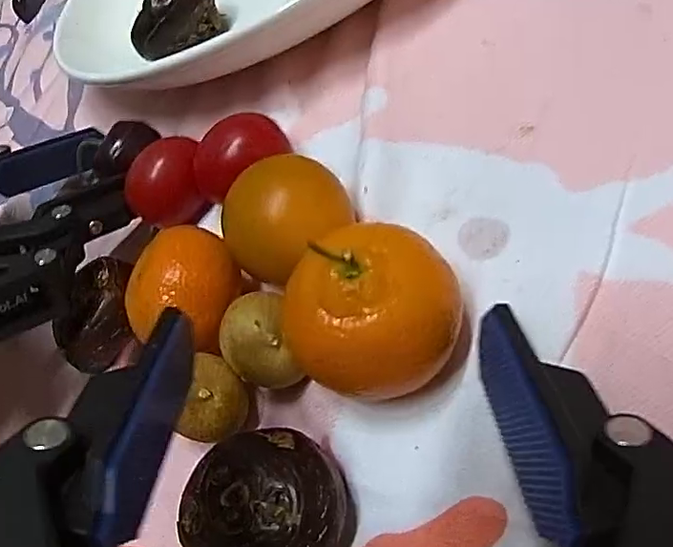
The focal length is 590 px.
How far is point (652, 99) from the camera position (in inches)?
5.60

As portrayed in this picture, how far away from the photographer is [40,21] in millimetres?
414

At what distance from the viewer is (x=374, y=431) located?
13.9 centimetres

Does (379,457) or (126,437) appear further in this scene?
(379,457)

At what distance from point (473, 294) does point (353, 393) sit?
0.040m

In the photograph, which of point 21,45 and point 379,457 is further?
point 21,45

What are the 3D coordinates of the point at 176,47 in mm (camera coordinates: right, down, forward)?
(-69, -94, 230)

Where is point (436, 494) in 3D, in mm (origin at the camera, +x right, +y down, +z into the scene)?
(22, 50, 125)

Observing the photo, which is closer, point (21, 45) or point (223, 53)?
point (223, 53)

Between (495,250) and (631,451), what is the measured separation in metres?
0.078

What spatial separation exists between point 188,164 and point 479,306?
0.342 ft

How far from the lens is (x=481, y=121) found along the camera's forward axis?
167 millimetres

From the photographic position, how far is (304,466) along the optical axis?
127mm

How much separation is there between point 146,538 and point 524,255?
0.428 ft

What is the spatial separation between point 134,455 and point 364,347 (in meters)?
0.052

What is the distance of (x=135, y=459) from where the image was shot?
0.087 m

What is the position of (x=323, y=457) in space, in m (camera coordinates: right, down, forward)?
(-0.003, 0.043, 0.132)

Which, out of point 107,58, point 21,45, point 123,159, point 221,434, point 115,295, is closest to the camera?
point 221,434

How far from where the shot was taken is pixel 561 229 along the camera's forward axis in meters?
0.140

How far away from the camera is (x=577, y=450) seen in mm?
80

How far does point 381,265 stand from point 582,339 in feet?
0.163

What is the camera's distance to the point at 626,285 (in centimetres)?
12.5

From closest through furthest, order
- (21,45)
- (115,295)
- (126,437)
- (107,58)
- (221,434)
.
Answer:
(126,437) < (221,434) < (115,295) < (107,58) < (21,45)
